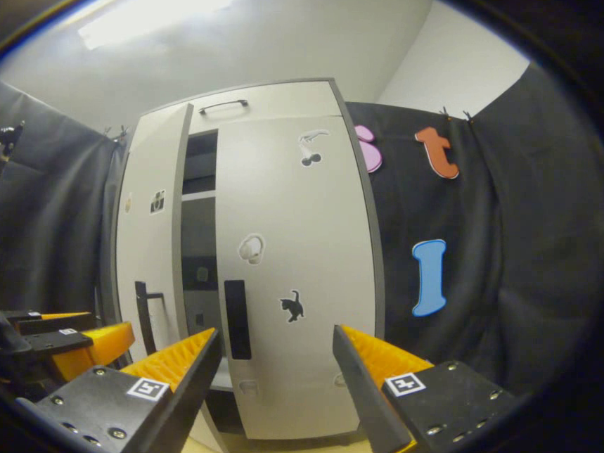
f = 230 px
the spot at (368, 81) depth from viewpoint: 161.3 centimetres
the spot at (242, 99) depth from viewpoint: 44.0 centimetres
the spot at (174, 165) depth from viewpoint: 25.1 centimetres
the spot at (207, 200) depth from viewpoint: 43.6 centimetres
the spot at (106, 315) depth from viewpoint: 48.5 centimetres
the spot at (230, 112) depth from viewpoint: 42.9 centimetres
